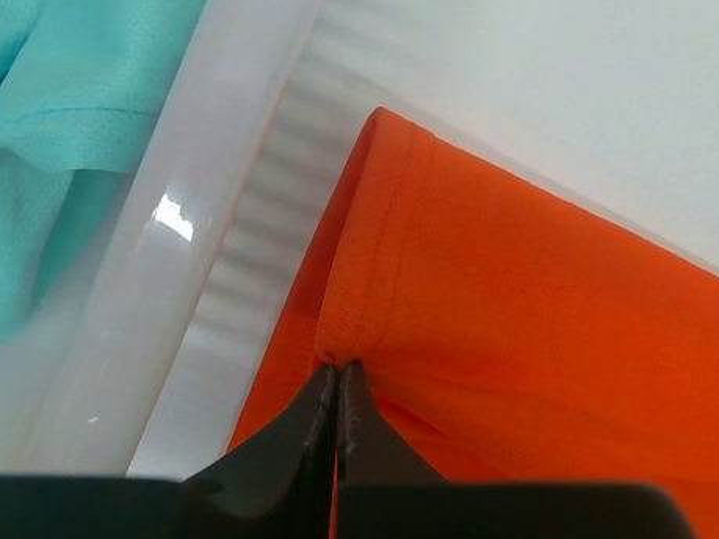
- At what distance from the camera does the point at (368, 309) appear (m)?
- 0.169 m.
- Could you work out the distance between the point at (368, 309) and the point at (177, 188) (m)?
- 0.086 m.
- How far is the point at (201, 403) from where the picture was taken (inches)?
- 7.5 in.
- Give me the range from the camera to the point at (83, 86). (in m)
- 0.117 m.
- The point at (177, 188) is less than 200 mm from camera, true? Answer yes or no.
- Yes.
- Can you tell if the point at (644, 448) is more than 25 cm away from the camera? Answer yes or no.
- No.
